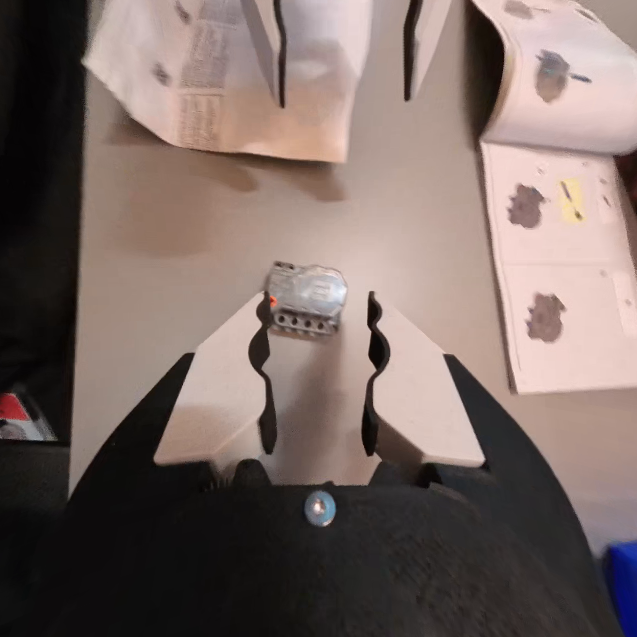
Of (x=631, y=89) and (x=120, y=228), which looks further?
(x=631, y=89)

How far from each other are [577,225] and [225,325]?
11.31 inches

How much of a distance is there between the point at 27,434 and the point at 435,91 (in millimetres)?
465

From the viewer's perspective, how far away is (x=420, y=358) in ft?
0.29

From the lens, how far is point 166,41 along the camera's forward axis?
0.19 metres

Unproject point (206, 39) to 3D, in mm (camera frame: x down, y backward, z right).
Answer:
(-203, -198, -81)

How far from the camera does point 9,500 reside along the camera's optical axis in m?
0.17

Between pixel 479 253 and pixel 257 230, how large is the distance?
0.17 meters

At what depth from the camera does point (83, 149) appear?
18.4cm

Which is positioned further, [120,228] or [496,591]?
[120,228]

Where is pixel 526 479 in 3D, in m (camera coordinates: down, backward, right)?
(0.034, -0.057, 0.044)

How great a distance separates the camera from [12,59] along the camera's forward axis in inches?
6.19

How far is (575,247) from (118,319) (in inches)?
13.39

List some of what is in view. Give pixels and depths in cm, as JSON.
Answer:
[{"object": "open white instruction booklet", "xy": [556, 257], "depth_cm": 21.6}, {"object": "beige tabletop", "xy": [191, 218], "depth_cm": 18.1}, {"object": "white paper parts bag", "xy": [240, 85], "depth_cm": 18.8}]

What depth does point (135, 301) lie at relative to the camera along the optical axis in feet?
0.56

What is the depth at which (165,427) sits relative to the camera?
0.222 feet

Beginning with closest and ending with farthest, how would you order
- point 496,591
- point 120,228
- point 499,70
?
point 496,591 → point 120,228 → point 499,70

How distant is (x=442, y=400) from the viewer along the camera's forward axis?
2.95 inches
